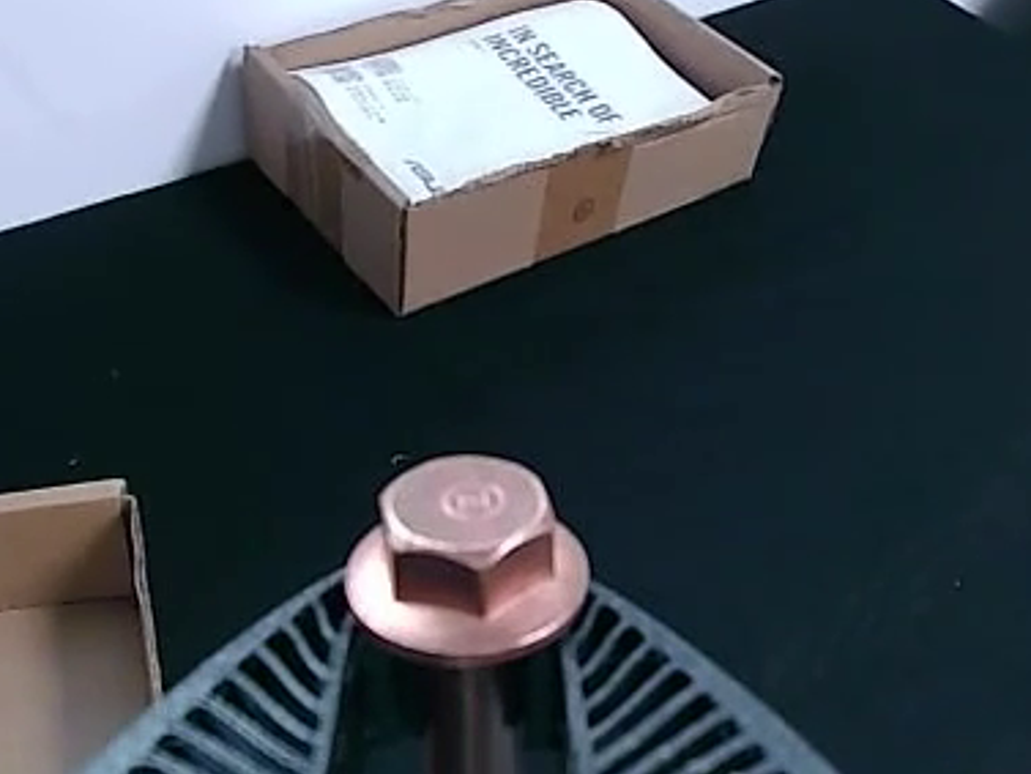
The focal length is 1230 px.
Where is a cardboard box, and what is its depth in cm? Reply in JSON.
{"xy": [427, 250], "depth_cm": 48.0}
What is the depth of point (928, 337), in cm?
52.3
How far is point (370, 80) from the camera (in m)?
0.528
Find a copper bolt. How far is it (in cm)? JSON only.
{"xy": [469, 578], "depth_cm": 11.1}
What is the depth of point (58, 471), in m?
0.426
